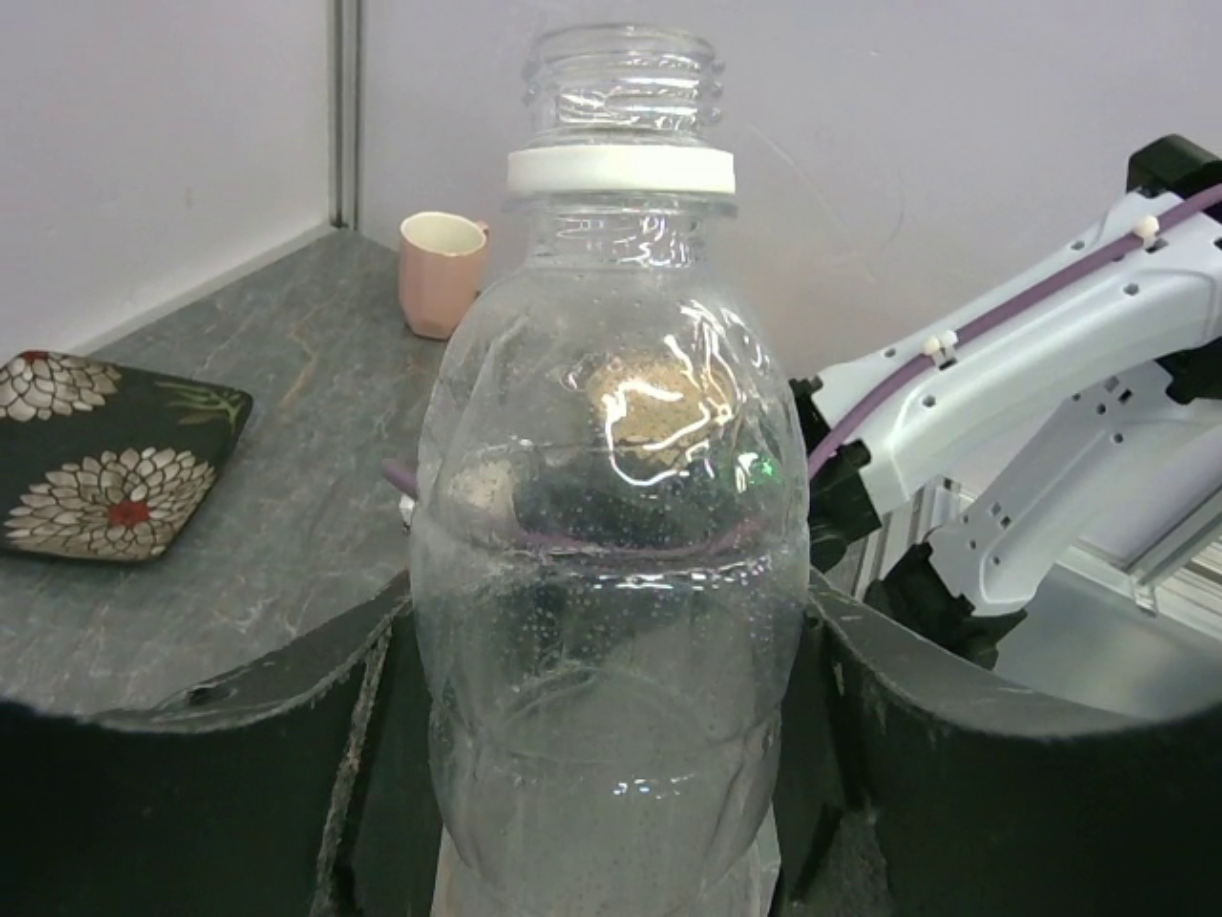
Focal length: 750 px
Operator: How much distance separates the camera from the bottle at (608, 524)?
Robot: ~82 mm
Operator: Does the pink cup at (443, 247) measure less than 52 mm from side to side? Yes or no?
Robot: no
Operator: Let me know the depth of the pink cup at (443, 247).
Robot: ~772 mm
Operator: How long is it, the pink cup at (443, 247)?
Robot: ~128 mm
